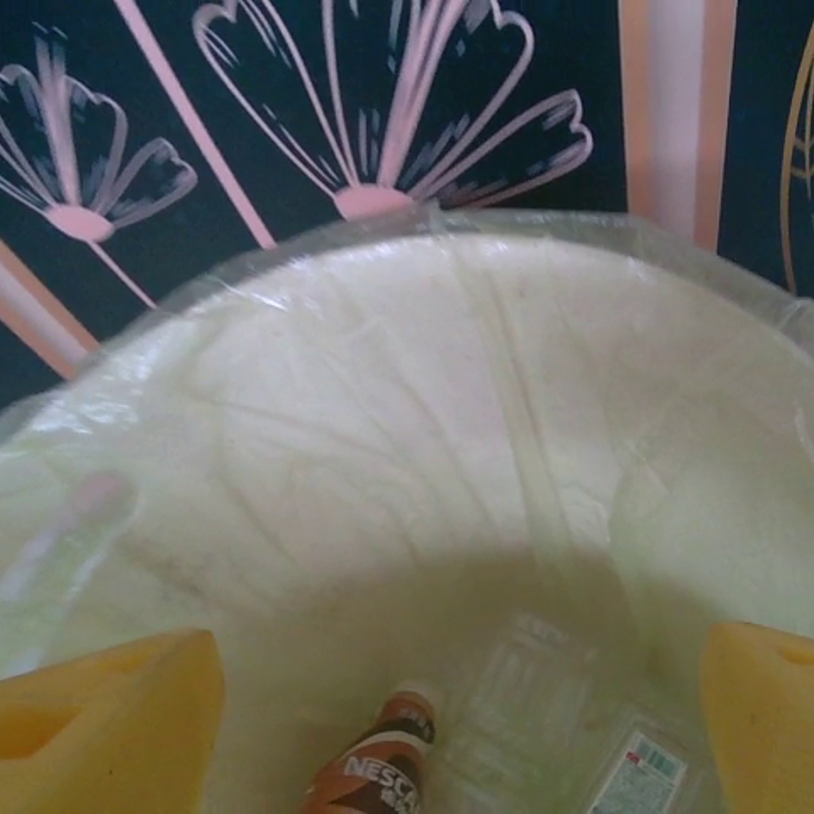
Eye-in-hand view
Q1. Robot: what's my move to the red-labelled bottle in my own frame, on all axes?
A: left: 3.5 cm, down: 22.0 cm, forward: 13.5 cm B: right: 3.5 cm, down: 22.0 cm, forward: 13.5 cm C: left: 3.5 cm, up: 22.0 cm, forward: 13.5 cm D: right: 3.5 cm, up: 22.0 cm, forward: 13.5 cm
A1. A

